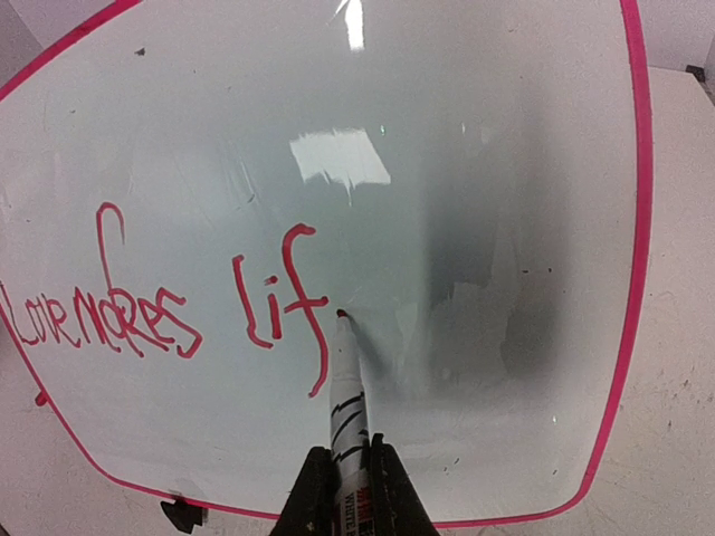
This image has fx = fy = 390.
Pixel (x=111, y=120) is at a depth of 0.120 meters.
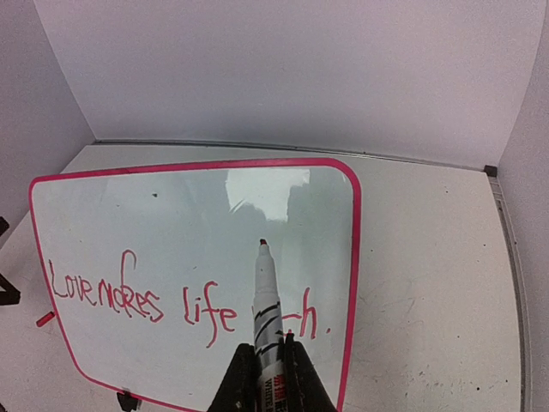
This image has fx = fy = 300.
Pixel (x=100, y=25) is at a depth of 0.541 meters.
